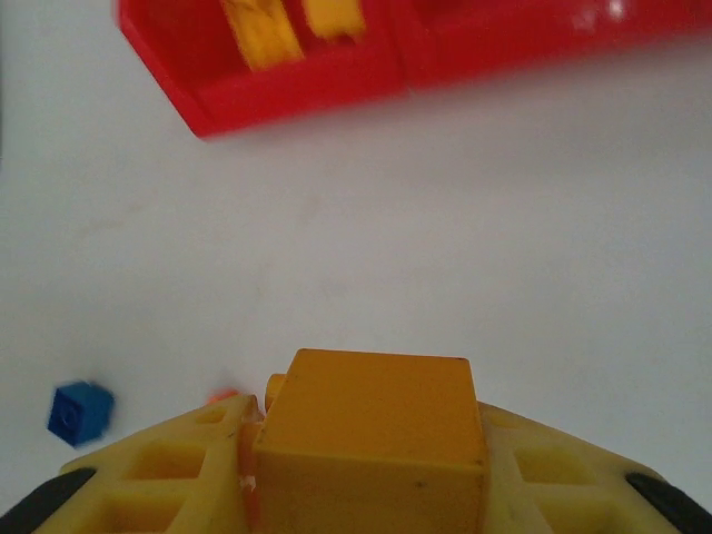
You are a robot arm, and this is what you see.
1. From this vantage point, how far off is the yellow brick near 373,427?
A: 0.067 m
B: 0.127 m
A
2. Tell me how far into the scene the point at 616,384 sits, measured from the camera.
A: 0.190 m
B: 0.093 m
A
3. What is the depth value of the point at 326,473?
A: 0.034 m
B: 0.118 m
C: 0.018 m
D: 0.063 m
D
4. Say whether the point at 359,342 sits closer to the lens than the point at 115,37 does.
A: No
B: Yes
B
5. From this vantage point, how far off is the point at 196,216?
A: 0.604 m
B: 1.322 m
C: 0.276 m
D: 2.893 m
C
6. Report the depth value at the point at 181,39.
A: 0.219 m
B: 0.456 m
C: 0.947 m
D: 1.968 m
A
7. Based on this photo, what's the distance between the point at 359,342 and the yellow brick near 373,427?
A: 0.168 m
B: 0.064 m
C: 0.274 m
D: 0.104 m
A
